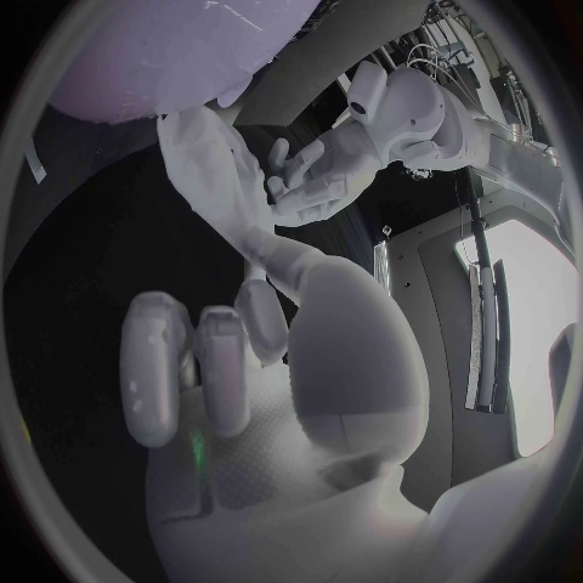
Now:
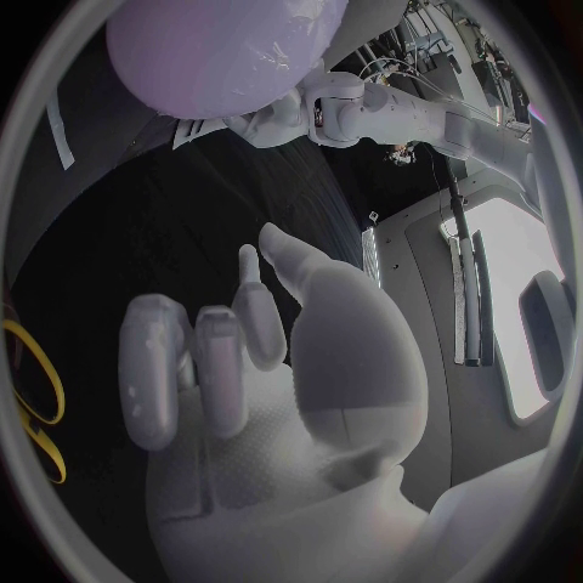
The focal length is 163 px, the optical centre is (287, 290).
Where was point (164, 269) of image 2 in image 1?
[159, 273]
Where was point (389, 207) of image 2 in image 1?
[404, 223]
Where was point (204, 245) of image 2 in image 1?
[204, 252]
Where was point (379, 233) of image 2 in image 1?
[392, 249]
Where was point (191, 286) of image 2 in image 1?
[186, 293]
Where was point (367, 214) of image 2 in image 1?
[380, 227]
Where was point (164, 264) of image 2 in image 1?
[159, 268]
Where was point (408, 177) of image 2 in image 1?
[424, 193]
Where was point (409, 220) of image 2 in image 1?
[424, 237]
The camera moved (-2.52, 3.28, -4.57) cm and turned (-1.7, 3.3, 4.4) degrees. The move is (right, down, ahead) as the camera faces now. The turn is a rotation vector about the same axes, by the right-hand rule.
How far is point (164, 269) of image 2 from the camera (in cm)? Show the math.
Same point in image 1: (159, 273)
Lens distortion: too large to triangulate
Estimated depth ≈ 42.1 cm
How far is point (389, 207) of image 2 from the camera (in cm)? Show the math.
Same point in image 1: (404, 223)
Lens distortion: too large to triangulate
Estimated depth ≈ 252.6 cm
